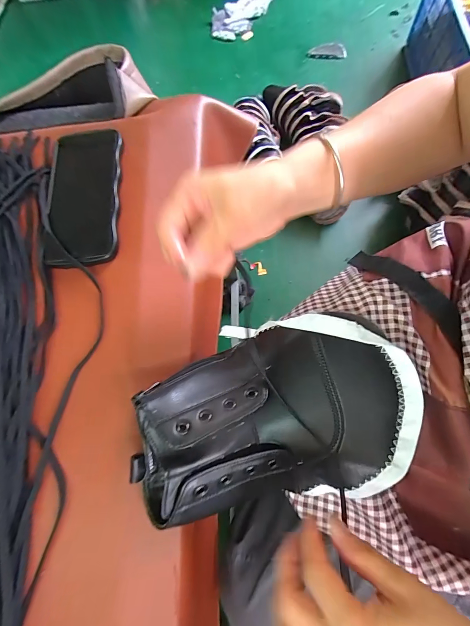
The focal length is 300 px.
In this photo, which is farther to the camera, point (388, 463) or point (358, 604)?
point (388, 463)

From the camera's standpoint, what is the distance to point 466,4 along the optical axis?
39.84 inches

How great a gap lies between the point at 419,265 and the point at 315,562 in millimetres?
288

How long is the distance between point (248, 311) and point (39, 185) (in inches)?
31.88

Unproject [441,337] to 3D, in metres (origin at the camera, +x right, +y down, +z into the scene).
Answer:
(0.190, 0.022, 0.278)

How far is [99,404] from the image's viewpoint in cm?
26.9

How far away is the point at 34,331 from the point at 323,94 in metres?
1.257

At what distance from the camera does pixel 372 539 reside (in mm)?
270

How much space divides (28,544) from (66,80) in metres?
0.550

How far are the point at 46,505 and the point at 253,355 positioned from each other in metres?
0.215

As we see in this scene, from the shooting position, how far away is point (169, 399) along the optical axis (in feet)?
0.795

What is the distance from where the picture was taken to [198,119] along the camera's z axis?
0.372m

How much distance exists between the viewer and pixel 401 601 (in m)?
0.164

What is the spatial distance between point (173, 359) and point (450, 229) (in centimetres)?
33.7

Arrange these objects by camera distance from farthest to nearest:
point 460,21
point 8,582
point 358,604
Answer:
1. point 460,21
2. point 8,582
3. point 358,604

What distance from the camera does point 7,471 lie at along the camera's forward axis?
0.843ft

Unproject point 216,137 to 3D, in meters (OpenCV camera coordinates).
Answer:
(-0.027, -0.254, 0.436)

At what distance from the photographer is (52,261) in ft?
0.994

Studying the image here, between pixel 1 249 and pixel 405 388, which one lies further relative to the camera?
pixel 1 249

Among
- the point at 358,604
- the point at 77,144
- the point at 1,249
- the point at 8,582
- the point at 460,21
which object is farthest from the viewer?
the point at 460,21

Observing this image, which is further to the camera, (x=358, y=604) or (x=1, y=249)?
(x=1, y=249)

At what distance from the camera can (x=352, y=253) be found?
1.028 meters

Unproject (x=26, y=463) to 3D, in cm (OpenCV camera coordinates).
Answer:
(-18.0, 13.0, 26.1)
